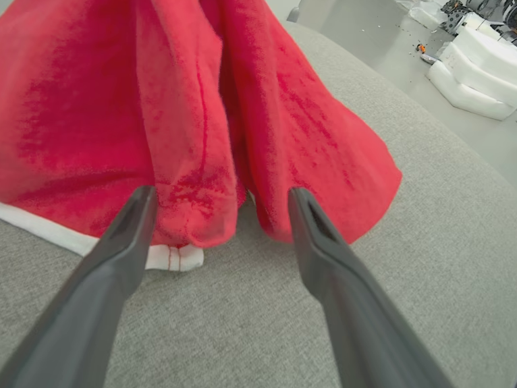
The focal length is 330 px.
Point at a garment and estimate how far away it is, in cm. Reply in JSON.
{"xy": [100, 66], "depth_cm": 12.4}
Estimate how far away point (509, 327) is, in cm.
23.3
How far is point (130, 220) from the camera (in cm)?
8.8
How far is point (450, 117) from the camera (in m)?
1.506
